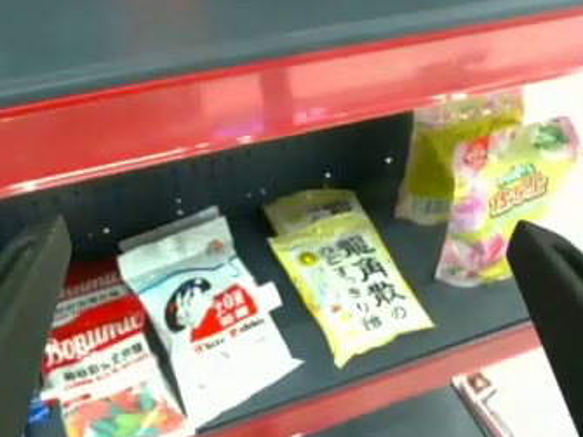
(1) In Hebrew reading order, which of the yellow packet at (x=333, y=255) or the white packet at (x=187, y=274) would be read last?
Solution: the white packet
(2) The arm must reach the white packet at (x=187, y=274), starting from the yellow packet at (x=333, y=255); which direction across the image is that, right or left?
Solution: left
